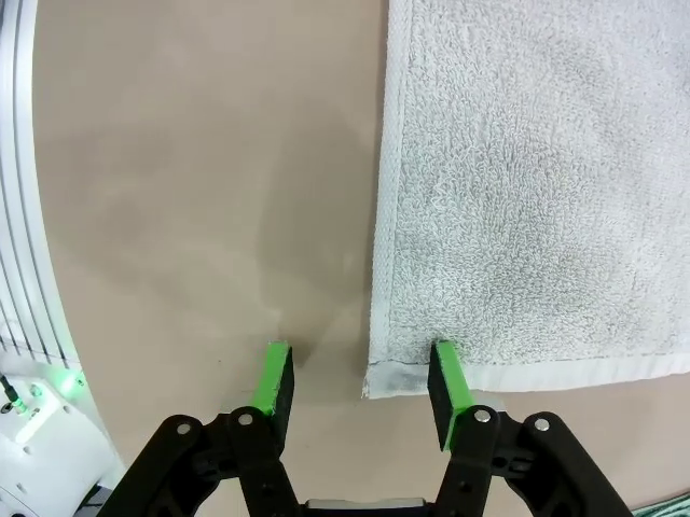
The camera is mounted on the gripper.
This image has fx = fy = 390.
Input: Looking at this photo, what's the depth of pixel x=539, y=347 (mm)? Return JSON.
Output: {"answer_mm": 152}
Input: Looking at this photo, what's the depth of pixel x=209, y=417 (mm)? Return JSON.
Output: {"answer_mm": 175}
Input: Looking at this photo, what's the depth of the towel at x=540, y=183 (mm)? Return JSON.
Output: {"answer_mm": 125}
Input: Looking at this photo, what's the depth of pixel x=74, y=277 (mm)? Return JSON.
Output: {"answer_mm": 146}
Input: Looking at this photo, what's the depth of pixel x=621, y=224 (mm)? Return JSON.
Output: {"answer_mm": 128}
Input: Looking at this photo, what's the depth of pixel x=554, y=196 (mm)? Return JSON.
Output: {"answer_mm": 126}
